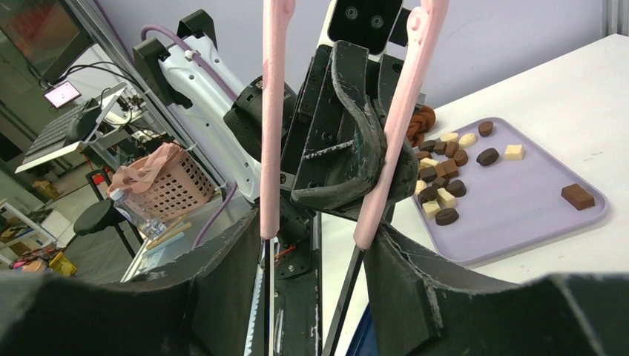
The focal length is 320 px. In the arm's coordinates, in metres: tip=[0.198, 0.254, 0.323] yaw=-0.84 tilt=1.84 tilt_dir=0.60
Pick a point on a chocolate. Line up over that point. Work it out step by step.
Chocolate: pixel (445, 196)
Where the gripper would land: below the image
Gap right in the image: about 0.103 m
Gap up in the image: about 0.305 m
Image right, in the arm's axes = (cos(yaw), sin(yaw)) = (cos(-0.84), sin(-0.84)) = (0.667, -0.745)
Image up, in the arm's axes = (-sin(yaw), cos(yaw)) = (0.745, 0.667)
Move = gap right * image right + gap up * image up = 0.103 * (0.667, -0.745) + 0.305 * (0.745, 0.667) = (0.296, 0.127) m
New position = tip + move = (0.198, 0.254) + (0.296, 0.127) = (0.494, 0.381) m
Length of the move = sqrt(0.296^2 + 0.127^2) = 0.322 m
Lined up before the move (within 0.02 m)? 0.322 >= 0.02, so no
